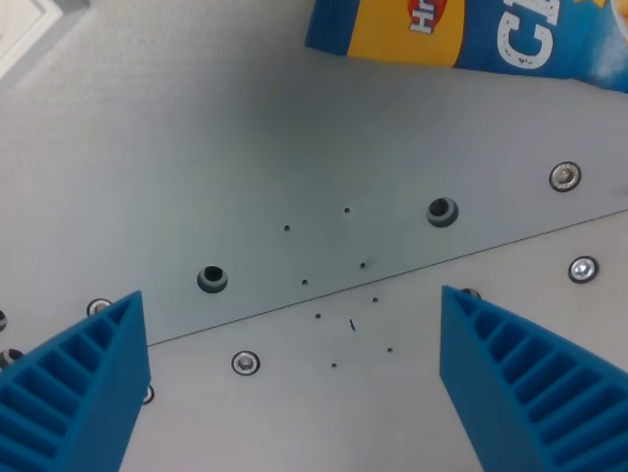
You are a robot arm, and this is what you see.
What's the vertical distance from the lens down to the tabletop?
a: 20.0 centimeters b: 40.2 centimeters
b

